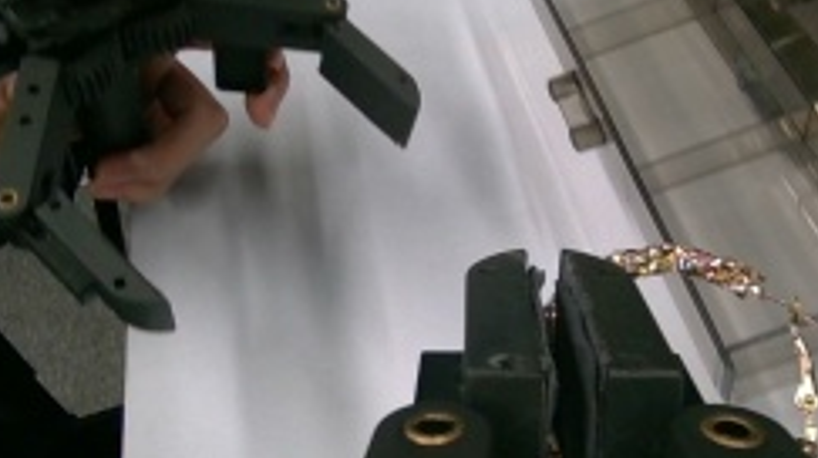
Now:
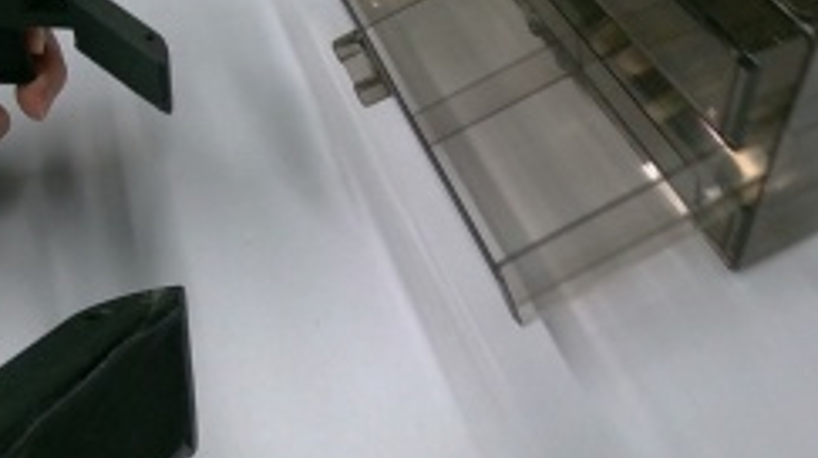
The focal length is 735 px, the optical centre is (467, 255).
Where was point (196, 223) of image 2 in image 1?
[385, 238]
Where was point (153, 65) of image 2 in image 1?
[403, 107]
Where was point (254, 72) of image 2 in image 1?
[444, 88]
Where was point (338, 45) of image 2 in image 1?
[553, 83]
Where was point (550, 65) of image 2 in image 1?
[751, 121]
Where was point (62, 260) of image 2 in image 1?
[253, 257]
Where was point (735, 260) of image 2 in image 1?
out of view
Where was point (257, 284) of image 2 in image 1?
[444, 310]
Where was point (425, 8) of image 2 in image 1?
[621, 43]
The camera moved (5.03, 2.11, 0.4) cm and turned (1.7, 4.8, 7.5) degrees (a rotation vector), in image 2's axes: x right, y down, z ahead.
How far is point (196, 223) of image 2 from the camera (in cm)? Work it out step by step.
Same point in image 1: (385, 238)
Lens distortion: small
Without the rotation = (385, 238) rotated by (-1.7, -4.8, -7.5) degrees = (322, 275)
Disparity in x = 322 - 196 = 126 px
Pixels from centre = 322 - 467 = -145 px
Depth = (focal length * move right - pixels from centre * move ahead) / disparity = (735 * 5.03 - (-145) * 0.4) / 126 = (3697.05 - (-58)) / 126 = 3755.05 / 126 = 29.8 cm
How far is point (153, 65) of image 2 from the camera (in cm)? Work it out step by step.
Same point in image 1: (403, 107)
Lens distortion: small
Without the rotation = (403, 107) rotated by (-1.7, -4.8, -7.5) degrees = (323, 142)
Disparity in x = 323 - 153 = 170 px
Pixels from centre = 323 - 467 = -144 px
Depth = (focal length * move right - pixels from centre * move ahead) / disparity = (735 * 5.03 - (-144) * 0.4) / 170 = (3697.05 - (-57.6)) / 170 = 3754.65 / 170 = 22.1 cm
